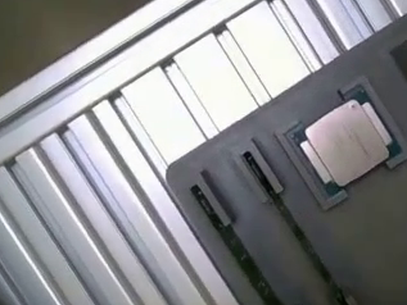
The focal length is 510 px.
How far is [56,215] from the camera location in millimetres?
341

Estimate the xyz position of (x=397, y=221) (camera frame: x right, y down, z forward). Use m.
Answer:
(0.122, 0.043, 0.304)

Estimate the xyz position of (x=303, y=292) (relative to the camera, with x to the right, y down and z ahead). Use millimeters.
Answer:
(63, 89, 311)

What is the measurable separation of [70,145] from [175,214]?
82 millimetres

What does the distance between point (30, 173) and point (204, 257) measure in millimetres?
125

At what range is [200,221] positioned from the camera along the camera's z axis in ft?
1.057

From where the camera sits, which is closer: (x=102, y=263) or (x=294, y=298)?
(x=294, y=298)

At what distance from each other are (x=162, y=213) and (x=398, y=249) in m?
0.153

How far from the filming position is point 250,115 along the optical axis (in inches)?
12.48

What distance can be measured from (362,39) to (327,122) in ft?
0.209

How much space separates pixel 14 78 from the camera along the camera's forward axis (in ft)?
4.195

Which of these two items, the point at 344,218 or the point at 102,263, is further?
the point at 102,263

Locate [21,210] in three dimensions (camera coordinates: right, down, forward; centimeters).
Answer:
(-11.7, 3.8, 34.3)

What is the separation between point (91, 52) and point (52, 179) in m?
0.086

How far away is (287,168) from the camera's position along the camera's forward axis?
31.1 centimetres

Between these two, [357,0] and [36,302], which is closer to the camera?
[357,0]

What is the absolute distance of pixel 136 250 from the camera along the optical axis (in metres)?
0.336

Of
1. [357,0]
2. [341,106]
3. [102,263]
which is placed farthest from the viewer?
[102,263]

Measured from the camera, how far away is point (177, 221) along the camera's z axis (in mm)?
331

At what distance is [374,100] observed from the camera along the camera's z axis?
0.296m

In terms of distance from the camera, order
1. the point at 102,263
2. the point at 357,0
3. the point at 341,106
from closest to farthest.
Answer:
the point at 341,106 < the point at 357,0 < the point at 102,263

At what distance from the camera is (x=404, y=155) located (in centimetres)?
29.4

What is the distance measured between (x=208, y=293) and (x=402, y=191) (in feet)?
0.463
